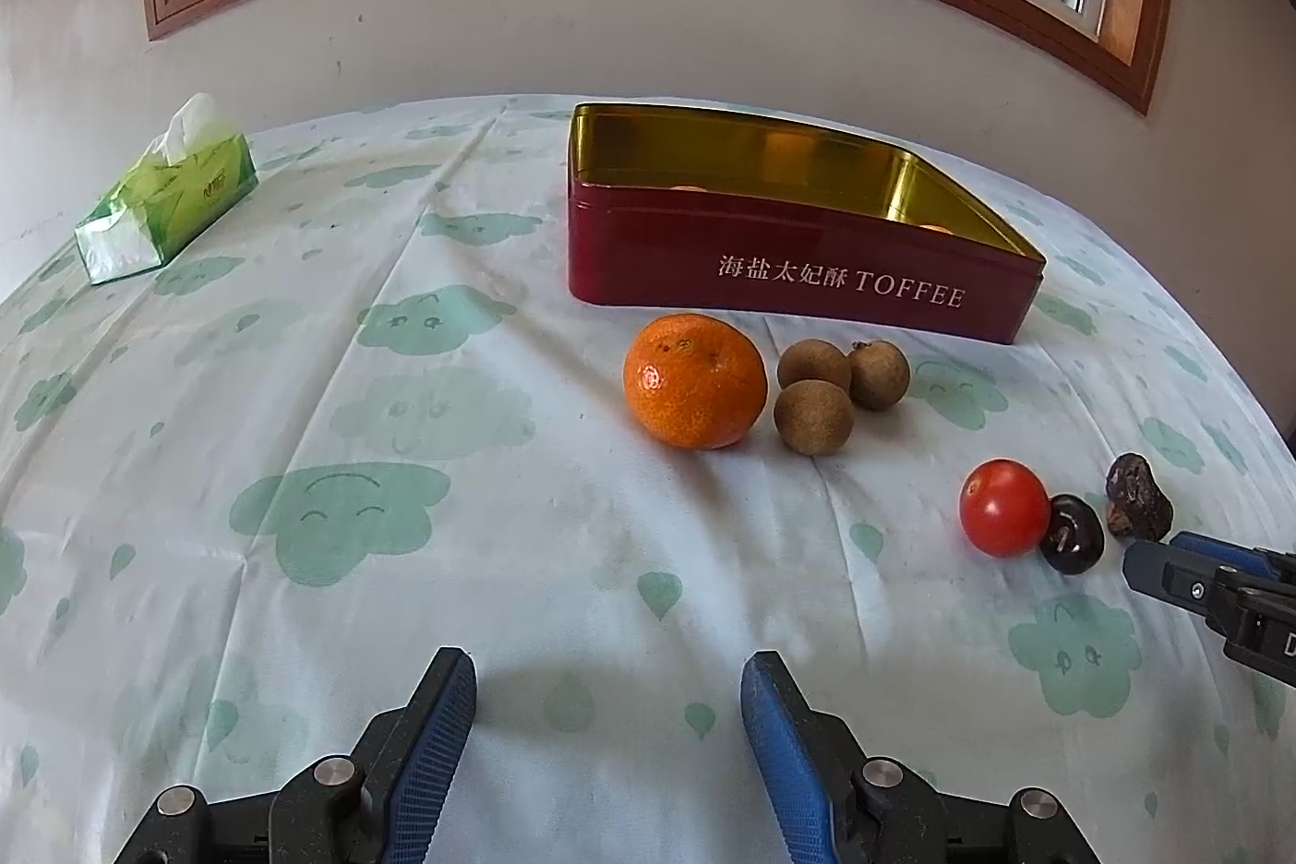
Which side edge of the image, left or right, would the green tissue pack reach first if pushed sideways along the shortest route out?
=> left
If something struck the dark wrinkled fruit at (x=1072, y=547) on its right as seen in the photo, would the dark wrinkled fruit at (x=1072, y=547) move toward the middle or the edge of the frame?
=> the middle
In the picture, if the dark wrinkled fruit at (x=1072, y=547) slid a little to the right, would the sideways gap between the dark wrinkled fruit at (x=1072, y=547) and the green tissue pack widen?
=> yes
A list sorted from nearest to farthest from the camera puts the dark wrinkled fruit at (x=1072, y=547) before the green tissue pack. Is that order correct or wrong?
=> correct
